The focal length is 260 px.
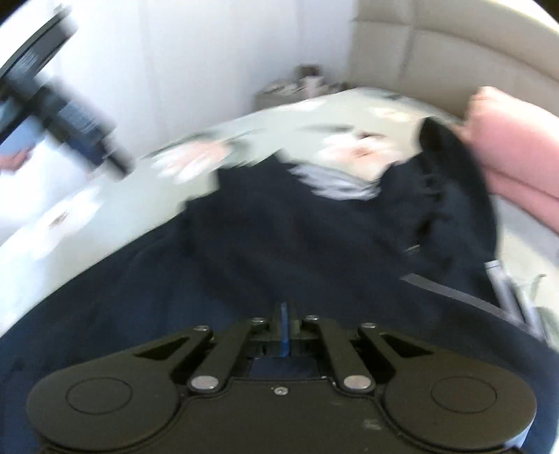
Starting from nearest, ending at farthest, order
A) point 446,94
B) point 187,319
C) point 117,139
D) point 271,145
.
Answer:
1. point 187,319
2. point 271,145
3. point 446,94
4. point 117,139

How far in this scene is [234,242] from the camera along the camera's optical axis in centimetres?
30.9

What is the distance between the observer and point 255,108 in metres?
1.367

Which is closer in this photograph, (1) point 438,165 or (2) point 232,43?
(1) point 438,165

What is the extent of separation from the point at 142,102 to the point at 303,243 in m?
1.156

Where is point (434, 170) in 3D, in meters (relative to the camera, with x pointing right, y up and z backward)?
(0.259, 0.127, -0.381)

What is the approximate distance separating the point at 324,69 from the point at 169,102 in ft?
2.889

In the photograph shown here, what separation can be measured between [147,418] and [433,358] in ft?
0.244

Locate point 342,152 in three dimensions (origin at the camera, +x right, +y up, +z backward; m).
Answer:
(0.123, 0.193, -0.517)

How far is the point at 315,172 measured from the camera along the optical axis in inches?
17.76

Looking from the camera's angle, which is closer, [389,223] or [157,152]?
[389,223]

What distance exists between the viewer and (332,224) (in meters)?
0.331

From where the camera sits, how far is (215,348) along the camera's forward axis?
7.2 cm

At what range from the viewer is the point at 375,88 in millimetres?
893

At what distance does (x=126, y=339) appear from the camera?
0.701 feet

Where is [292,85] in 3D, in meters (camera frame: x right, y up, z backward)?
(0.044, 0.891, -1.256)

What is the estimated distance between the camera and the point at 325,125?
0.630 metres

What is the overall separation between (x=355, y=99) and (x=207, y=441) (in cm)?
104.3

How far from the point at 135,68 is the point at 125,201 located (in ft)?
2.982

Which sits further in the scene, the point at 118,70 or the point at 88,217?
the point at 118,70

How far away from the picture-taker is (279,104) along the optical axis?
1219 millimetres

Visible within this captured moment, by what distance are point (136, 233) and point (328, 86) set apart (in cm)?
121.9

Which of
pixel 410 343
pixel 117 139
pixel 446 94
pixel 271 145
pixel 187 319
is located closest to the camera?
pixel 410 343
